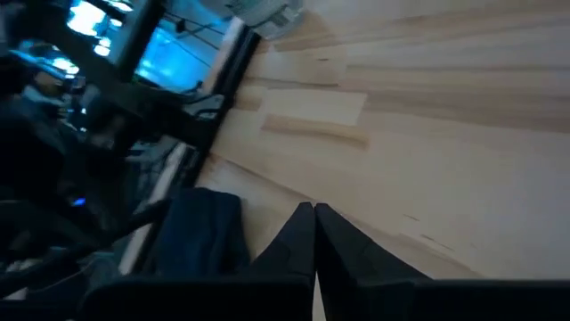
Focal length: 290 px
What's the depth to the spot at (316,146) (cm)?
35.9 centimeters.

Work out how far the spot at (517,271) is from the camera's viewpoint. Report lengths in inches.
Estimated at 7.3 inches.

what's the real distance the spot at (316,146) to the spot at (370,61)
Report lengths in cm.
My estimate is 12.0 centimeters.

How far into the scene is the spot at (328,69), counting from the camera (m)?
It's roughly 0.393 meters from the lens.

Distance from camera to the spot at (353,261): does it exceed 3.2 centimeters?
Yes.

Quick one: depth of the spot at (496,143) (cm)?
Somewhere near 22.1 centimeters.

